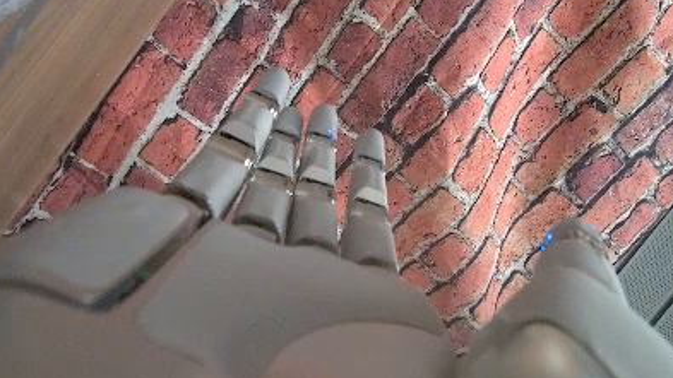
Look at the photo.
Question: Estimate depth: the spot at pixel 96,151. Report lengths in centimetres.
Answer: Roughly 55.9 cm from the viewpoint.

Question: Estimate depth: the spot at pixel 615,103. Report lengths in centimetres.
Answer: Roughly 60.6 cm from the viewpoint.

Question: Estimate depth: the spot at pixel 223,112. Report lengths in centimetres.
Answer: Roughly 58.0 cm from the viewpoint.

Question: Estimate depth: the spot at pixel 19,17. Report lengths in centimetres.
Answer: Roughly 25.8 cm from the viewpoint.

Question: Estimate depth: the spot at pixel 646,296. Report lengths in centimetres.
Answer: Roughly 126.5 cm from the viewpoint.

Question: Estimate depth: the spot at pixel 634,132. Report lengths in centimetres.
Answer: Roughly 62.2 cm from the viewpoint.

